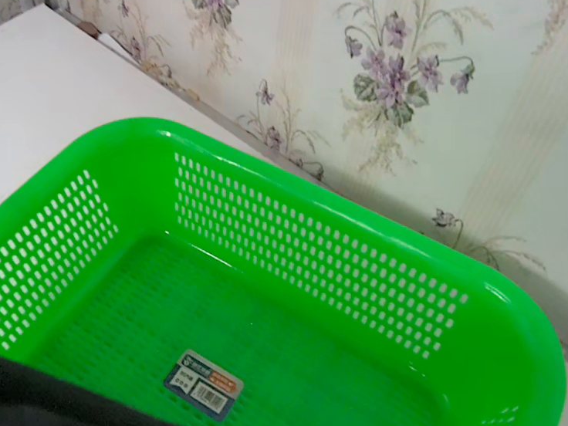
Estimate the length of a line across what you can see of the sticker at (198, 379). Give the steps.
Physical size: about 5.2 cm
Endpoints: (176, 364), (233, 404)
Size in the image = sqrt((233 - 176)^2 + (404 - 364)^2) = 70 px
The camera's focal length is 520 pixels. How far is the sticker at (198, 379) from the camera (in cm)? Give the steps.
Distance = focal length * physical size / size in the image = 520 * 5.2 / 70 = 38.6 cm
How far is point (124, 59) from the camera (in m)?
0.628
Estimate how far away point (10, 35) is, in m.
0.662
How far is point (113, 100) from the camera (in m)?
0.588
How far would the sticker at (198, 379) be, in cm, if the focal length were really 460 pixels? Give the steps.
Distance = focal length * physical size / size in the image = 460 * 5.2 / 70 = 34.2 cm
